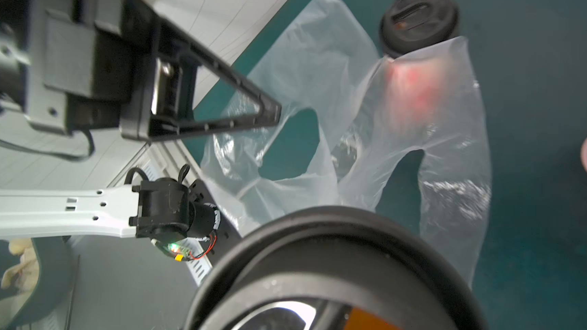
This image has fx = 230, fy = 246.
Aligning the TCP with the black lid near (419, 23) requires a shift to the right.
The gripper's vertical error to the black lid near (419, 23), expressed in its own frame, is 4.5 inches up.
